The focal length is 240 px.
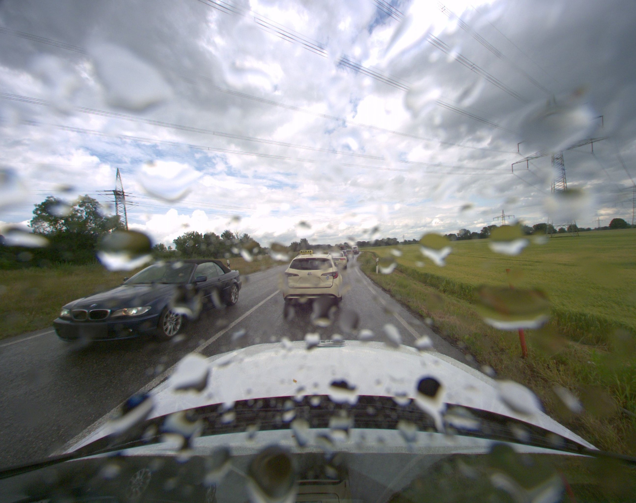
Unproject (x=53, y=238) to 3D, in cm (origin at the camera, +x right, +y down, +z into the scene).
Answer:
(-4554, -186, 4025)

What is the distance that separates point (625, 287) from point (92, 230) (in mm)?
59542

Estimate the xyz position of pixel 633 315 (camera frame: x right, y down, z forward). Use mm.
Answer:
(7944, 1661, 6074)

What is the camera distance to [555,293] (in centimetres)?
893

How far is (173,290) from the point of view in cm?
469

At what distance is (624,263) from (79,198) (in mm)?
70076

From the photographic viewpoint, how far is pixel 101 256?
41902 millimetres

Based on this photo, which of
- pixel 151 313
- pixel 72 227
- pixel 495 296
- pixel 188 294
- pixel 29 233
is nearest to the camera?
pixel 151 313

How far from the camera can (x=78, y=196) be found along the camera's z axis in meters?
41.7

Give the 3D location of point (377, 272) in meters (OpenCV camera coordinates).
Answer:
(3.31, 1.31, 14.46)

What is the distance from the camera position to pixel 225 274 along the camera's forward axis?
21.6 ft

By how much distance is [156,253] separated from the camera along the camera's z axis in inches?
2507

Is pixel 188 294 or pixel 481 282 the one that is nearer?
pixel 188 294

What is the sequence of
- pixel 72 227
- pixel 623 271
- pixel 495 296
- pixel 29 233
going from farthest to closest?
pixel 29 233, pixel 72 227, pixel 623 271, pixel 495 296

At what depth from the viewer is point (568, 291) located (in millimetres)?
9268

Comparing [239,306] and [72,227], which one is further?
[72,227]

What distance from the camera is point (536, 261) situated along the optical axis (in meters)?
21.9

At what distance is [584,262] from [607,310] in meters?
19.1

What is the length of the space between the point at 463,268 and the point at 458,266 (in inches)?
67.6

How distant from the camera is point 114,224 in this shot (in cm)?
4335

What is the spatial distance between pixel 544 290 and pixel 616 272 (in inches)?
330

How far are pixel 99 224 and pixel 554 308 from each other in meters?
59.4
